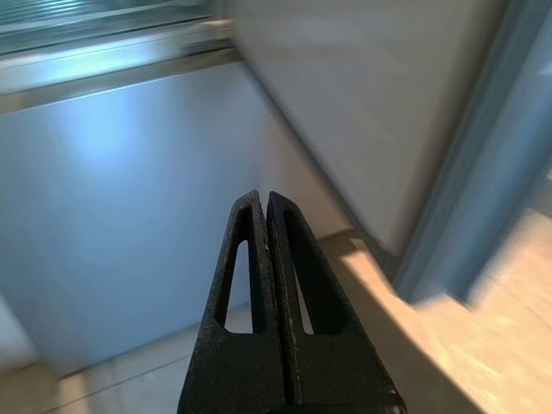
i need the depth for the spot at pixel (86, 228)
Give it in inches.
32.5

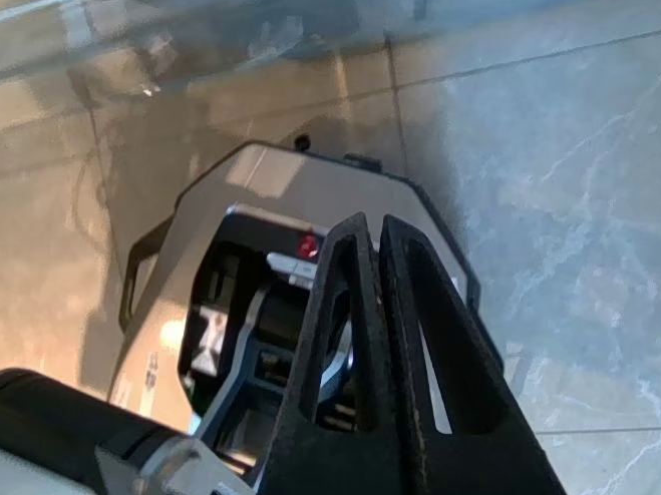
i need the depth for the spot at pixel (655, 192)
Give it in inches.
40.6

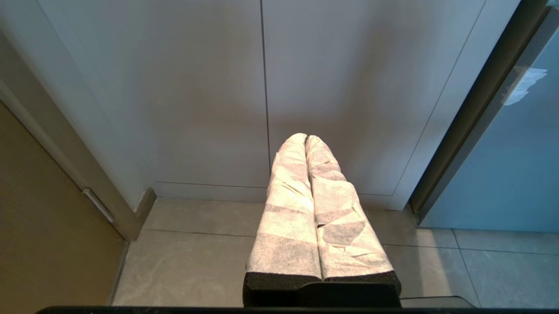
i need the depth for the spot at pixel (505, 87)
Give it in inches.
26.0

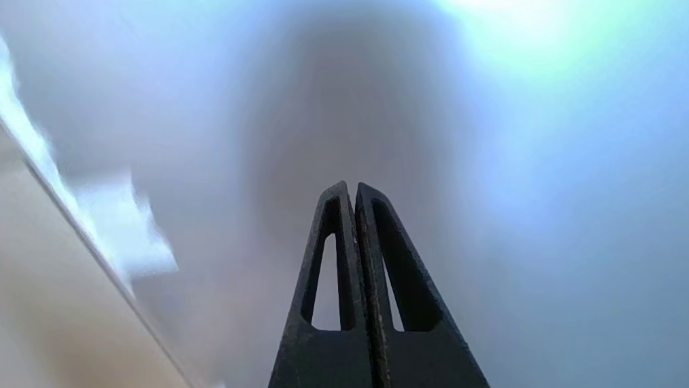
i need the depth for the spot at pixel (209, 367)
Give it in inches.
16.9

